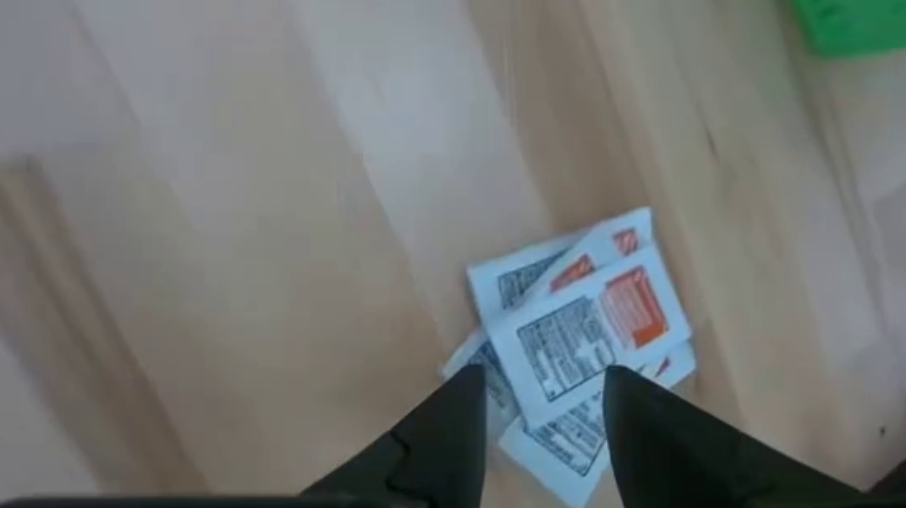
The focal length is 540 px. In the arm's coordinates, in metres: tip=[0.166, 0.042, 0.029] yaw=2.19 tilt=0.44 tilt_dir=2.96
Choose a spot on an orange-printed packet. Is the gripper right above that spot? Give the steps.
Orange-printed packet: pixel (606, 322)
Going straight down, the gripper lands at: (476, 344)
Error right in the picture: about 0.043 m
Error up in the picture: about 0.005 m
Picture right, in the arm's axes = (cos(yaw), sin(yaw)) = (cos(2.19), sin(2.19)) = (-0.580, 0.814)
Picture up, in the arm's axes = (-sin(yaw), cos(yaw)) = (-0.814, -0.580)
Move = error right * picture right + error up * picture up = 0.043 * (-0.580, 0.814) + 0.005 * (-0.814, -0.580) = (-0.029, 0.032) m
New position = tip + move = (0.166, 0.042) + (-0.029, 0.032) = (0.137, 0.074) m
Distance to move = sqrt((-0.029)^2 + 0.032^2) = 0.043 m
Lined up (within 0.02 m)? 0.043 >= 0.02, so no
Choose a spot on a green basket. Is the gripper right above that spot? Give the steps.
Green basket: pixel (855, 25)
Going straight down, the gripper lands at: (476, 344)
Error right in the picture: about 0.125 m
Error up in the picture: about 0.103 m
Picture right, in the arm's axes = (cos(yaw), sin(yaw)) = (cos(2.19), sin(2.19)) = (-0.580, 0.814)
Picture up, in the arm's axes = (-sin(yaw), cos(yaw)) = (-0.814, -0.580)
Move = error right * picture right + error up * picture up = 0.125 * (-0.580, 0.814) + 0.103 * (-0.814, -0.580) = (-0.156, 0.042) m
New position = tip + move = (0.166, 0.042) + (-0.156, 0.042) = (0.010, 0.084) m
Distance to move = sqrt((-0.156)^2 + 0.042^2) = 0.162 m
Lined up (within 0.02 m)? 0.162 >= 0.02, so no
